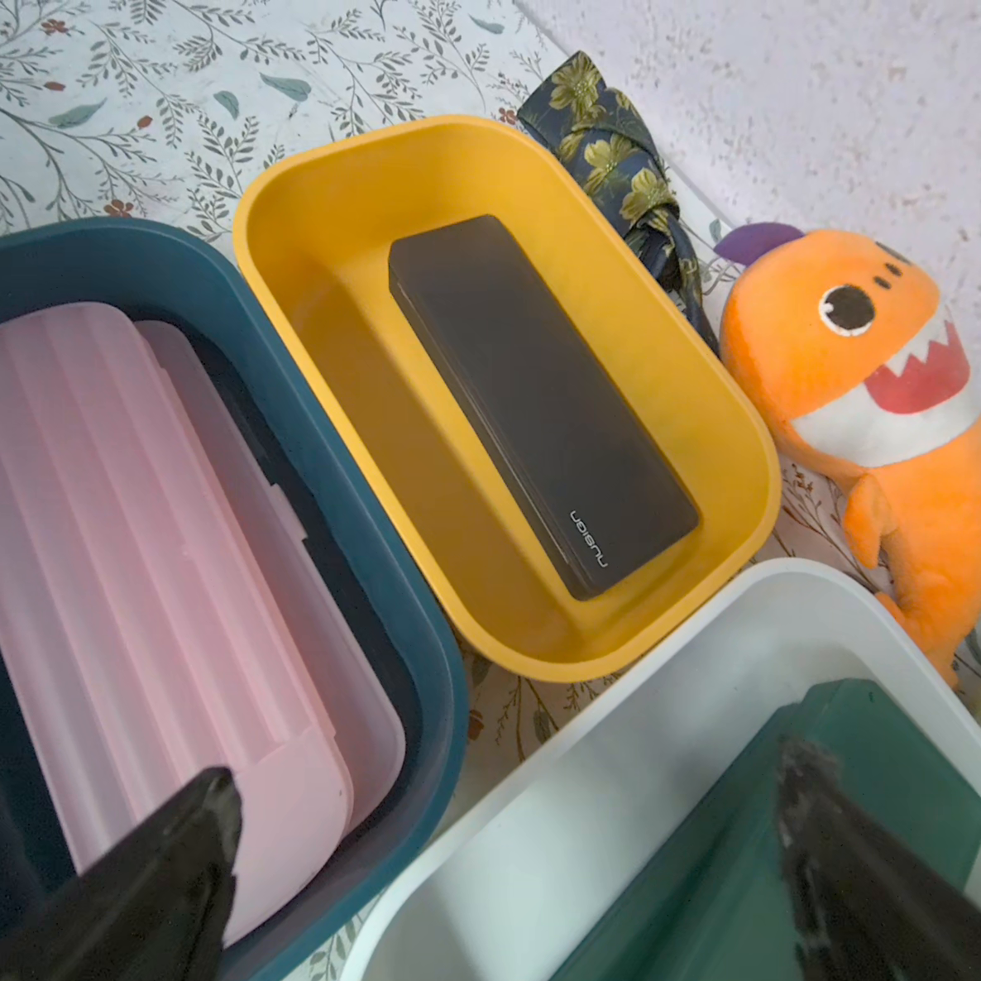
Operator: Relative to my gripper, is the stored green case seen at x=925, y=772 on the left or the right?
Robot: right
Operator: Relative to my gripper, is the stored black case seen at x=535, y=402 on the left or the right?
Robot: right
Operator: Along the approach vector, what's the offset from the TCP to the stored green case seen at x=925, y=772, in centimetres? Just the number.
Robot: 8.7
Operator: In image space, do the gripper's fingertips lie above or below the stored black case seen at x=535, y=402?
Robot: below
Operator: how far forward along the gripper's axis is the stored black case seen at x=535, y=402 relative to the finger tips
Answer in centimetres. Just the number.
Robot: 19.7
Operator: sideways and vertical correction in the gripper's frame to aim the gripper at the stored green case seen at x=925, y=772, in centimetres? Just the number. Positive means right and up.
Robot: 16.2, -10.3
